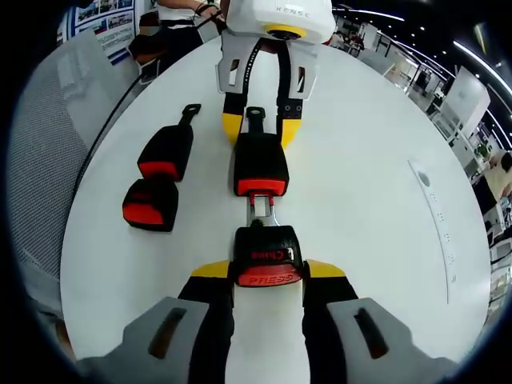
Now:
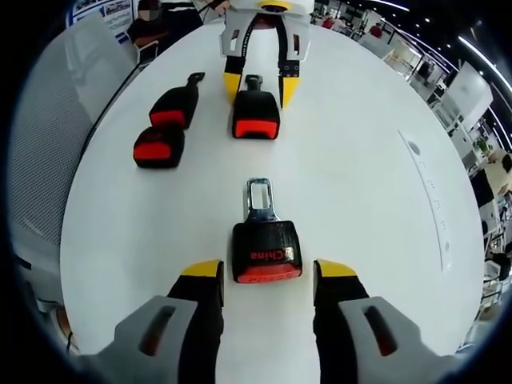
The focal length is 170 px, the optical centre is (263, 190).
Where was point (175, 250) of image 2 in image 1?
hidden
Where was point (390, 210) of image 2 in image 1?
[401, 258]
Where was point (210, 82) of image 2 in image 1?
[206, 115]
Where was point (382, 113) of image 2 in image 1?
[391, 141]
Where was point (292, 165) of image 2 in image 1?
[301, 226]
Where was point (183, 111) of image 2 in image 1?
[175, 163]
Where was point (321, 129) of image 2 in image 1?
[332, 174]
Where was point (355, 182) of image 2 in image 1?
[368, 236]
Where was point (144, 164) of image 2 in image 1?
[136, 225]
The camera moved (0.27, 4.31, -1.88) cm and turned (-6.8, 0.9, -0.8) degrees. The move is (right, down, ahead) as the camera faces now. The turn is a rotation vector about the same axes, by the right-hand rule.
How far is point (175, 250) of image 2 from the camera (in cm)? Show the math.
Same point in image 1: hidden, so can't triangulate
Depth: about 12.6 cm
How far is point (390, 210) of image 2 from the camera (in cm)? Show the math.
Same point in image 1: (401, 258)
Lens distortion: too large to triangulate
Depth: about 17.6 cm
